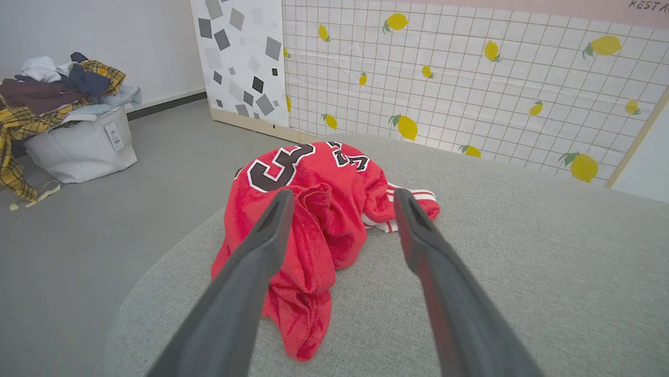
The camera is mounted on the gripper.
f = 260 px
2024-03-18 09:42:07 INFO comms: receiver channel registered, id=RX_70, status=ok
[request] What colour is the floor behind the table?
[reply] The floor is grey.
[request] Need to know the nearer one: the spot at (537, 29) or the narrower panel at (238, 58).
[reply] The spot at (537, 29), I think.
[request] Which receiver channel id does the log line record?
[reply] RX_70
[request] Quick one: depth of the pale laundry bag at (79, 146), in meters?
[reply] Around 0.919 m.
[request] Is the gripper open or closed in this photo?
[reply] The gripper is open, with a gap between its two fingers.
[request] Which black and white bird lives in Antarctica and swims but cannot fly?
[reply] A penguin
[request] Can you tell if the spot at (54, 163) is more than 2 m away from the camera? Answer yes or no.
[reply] no
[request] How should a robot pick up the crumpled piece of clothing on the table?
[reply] It should pinch a raised fold of the fabric firmly and lift slowly so that it doesn't slip or snag.
